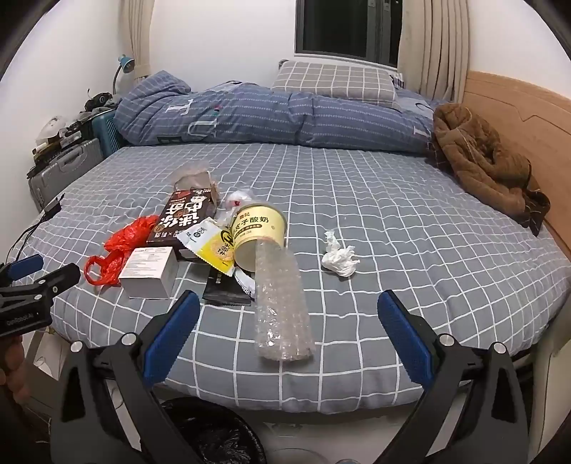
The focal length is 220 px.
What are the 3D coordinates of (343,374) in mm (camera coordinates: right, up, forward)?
(59, -155, 201)

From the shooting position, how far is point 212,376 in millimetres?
194

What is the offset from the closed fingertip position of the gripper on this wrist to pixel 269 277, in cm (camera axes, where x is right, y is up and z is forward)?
(-2.4, -1.1, 10.5)

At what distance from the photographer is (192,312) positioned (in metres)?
0.10

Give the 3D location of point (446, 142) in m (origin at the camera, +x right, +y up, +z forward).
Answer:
(0.615, 0.355, 0.653)

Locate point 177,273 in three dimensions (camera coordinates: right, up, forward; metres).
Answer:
(-0.168, -0.061, 0.294)

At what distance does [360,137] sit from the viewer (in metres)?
0.80

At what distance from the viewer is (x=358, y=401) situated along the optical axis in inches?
7.54

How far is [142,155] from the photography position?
0.79m

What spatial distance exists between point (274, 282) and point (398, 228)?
295 millimetres

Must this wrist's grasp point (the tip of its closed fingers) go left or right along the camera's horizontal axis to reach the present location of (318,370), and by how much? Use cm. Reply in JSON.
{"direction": "right", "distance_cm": 2.9}

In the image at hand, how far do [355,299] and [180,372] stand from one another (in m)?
0.24

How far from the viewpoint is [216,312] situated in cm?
24.1

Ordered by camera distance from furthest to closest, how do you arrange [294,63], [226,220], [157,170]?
[294,63] > [157,170] > [226,220]

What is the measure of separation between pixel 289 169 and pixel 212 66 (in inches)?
40.43

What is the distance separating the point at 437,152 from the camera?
2.399ft

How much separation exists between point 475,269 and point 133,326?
55.6 centimetres

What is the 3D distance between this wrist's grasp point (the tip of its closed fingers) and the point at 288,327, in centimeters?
9.0

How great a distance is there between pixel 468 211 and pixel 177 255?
0.70m

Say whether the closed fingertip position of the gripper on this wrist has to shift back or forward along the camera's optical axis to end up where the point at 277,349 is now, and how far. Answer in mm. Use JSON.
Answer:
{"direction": "forward", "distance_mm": 52}

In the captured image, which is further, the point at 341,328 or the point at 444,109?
the point at 444,109

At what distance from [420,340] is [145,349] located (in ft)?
0.34

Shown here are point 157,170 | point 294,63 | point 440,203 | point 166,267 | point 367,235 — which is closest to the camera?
point 166,267

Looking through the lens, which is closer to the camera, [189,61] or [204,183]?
[204,183]

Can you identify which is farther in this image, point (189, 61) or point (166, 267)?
point (189, 61)

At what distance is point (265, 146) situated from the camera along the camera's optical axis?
82.3cm

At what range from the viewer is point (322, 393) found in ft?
0.63
